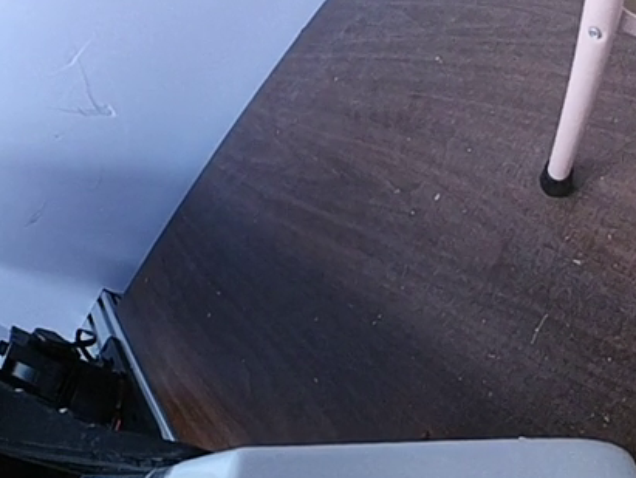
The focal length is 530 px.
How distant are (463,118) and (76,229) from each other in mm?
514

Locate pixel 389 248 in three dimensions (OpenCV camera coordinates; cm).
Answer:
(5.1, 0.7, 37.6)

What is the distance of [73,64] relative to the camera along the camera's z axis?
574 mm

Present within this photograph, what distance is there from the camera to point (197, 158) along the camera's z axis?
27.38 inches

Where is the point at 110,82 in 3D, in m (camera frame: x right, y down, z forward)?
(-0.257, -0.199, 0.604)

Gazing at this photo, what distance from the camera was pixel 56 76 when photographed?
56.9cm

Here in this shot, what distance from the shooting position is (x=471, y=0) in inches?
17.72

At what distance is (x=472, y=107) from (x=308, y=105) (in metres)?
0.214

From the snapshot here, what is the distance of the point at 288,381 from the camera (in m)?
0.379

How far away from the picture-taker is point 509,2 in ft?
1.353

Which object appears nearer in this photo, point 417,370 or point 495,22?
point 417,370

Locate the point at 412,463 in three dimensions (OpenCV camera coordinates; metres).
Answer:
(0.023, 0.053, 0.115)

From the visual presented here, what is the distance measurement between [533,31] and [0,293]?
70.0cm

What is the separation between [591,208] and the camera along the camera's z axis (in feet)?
0.919

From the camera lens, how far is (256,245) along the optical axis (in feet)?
1.611

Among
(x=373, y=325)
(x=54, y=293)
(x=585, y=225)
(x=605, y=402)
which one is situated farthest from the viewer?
(x=54, y=293)

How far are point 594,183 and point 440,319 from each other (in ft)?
0.419

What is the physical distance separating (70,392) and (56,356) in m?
0.043

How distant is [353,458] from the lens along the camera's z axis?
0.354ft

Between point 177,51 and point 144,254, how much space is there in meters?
0.282

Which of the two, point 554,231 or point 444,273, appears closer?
point 554,231

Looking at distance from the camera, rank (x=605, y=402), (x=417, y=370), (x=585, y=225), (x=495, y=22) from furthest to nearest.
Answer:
(x=495, y=22) > (x=417, y=370) > (x=585, y=225) > (x=605, y=402)

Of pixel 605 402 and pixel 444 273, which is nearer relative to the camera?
pixel 605 402
